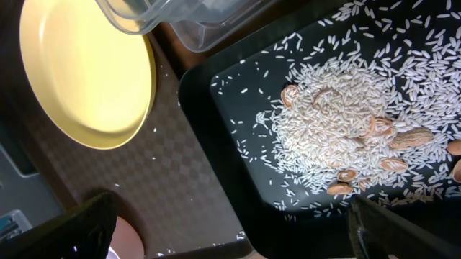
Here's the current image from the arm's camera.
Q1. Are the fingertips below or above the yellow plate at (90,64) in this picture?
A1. Below.

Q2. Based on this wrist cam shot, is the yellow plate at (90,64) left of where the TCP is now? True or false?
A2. True.

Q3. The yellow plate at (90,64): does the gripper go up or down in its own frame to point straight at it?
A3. Up.

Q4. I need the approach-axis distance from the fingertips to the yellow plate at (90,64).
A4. 200 mm.

